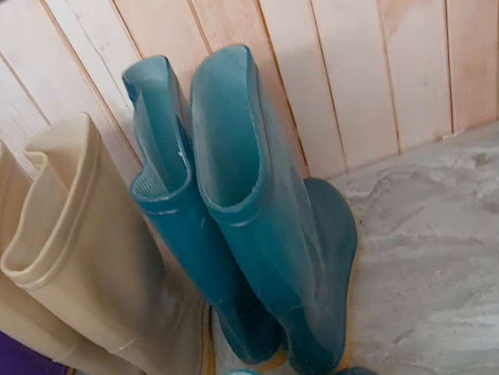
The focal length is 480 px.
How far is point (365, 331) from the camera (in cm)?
49.1
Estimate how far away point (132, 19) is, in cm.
50.9
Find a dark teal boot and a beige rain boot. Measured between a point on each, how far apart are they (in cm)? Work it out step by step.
Dark teal boot: at (286, 219), depth: about 31.2 cm
Beige rain boot: at (80, 255), depth: about 34.1 cm
Difference in the image plane: about 14.4 cm
Depth difference = 34.1 - 31.2 = 2.9 cm
Total distance = sqrt(difference in the image plane^2 + depth difference^2) = sqrt(14.4^2 + 2.9^2) = 14.7 cm
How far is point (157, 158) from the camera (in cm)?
33.2
